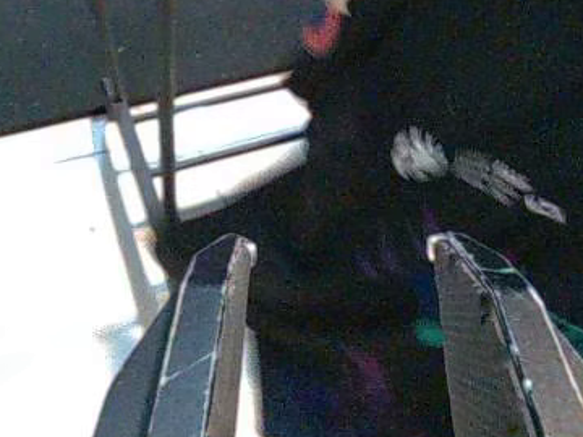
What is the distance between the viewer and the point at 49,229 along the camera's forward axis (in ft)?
3.248

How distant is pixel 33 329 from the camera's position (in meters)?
0.900

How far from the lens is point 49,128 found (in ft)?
3.624

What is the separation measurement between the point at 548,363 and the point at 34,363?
2.936 ft

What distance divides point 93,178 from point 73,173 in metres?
0.033

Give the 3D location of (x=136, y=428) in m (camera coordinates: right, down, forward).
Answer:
(-0.017, 0.022, 0.072)

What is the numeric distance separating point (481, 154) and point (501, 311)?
0.275 metres

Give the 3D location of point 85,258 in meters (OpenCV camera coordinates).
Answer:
(-0.302, 0.056, 0.969)

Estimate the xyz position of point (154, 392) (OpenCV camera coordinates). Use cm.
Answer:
(-1.5, 1.9, 7.6)

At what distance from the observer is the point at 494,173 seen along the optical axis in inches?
13.40

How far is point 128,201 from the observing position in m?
1.035

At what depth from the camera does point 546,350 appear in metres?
0.079

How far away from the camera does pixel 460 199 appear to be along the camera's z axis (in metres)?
0.365

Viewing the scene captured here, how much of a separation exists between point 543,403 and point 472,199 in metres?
0.296

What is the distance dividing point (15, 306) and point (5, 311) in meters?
0.013

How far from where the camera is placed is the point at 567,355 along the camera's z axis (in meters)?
0.079

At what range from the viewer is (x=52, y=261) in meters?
0.961

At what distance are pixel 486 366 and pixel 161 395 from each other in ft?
0.135
